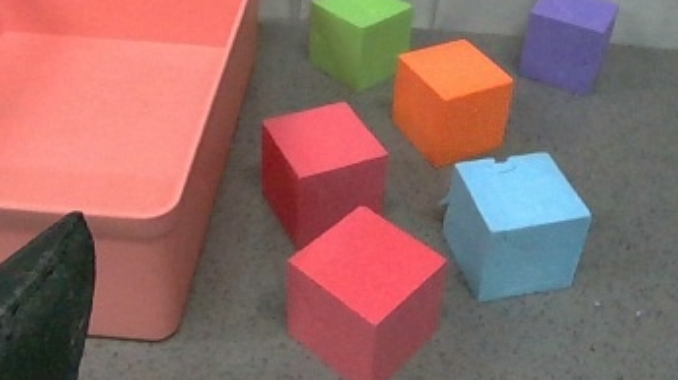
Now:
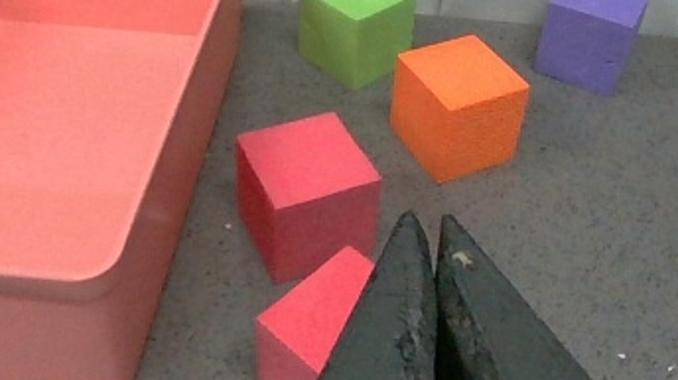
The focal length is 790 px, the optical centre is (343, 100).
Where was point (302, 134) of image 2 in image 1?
[319, 120]
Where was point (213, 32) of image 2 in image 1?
[239, 35]
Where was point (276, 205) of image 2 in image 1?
[300, 175]
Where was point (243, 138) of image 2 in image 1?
[268, 123]
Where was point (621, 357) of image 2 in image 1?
[596, 304]
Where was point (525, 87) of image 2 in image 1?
[511, 82]
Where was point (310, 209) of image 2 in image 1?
[328, 178]
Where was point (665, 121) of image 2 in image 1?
[635, 115]
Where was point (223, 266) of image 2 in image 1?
[251, 235]
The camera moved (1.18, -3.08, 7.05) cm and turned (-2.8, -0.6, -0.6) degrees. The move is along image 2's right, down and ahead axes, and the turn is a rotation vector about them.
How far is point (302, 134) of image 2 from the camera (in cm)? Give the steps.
Match in image 1: (319, 120)
Lens distortion: small
With the camera's turn undone = (319, 120) rotated by (2.8, 0.6, 0.6) degrees = (327, 81)
Parallax in y = 81 - 134 = -53 px
Pixels from centre = 81 - 100 = -19 px
Depth = (focal length * move down - pixels from centre * move ahead) / parallax = (790 * (-3.08) - (-19) * 7.05) / (-53) = (-2433.2 - (-133.95)) / (-53) = -2299.25 / (-53) = 43.4 cm
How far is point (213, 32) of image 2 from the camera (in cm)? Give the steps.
Match in image 1: (239, 35)
Lens distortion: small
With the camera's turn undone = (239, 35) rotated by (2.8, 0.6, 0.6) degrees = (248, -5)
Parallax in y = -5 - 32 = -37 px
Pixels from centre = -5 - 100 = -105 px
Depth = (focal length * move down - pixels from centre * move ahead) / parallax = (790 * (-3.08) - (-105) * 7.05) / (-37) = (-2433.2 - (-740.25)) / (-37) = -1692.95 / (-37) = 45.8 cm
